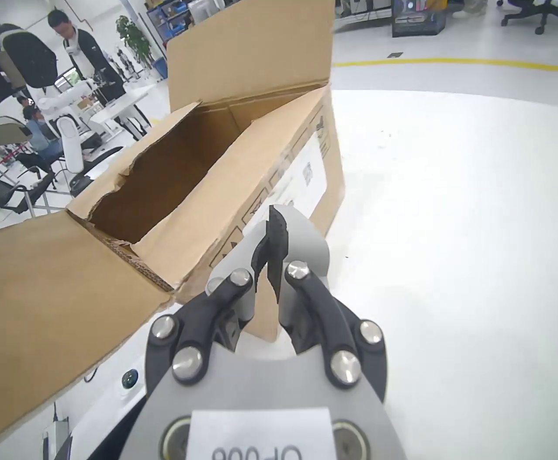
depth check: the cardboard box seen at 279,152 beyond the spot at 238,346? Nope.
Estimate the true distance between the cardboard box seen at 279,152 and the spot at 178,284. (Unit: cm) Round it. 13 centimeters.
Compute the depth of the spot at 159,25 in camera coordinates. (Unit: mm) 4052 millimeters.
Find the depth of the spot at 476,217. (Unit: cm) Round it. 24 centimeters.
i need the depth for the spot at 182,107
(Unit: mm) 343 millimeters.
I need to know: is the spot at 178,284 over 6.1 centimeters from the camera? Yep.
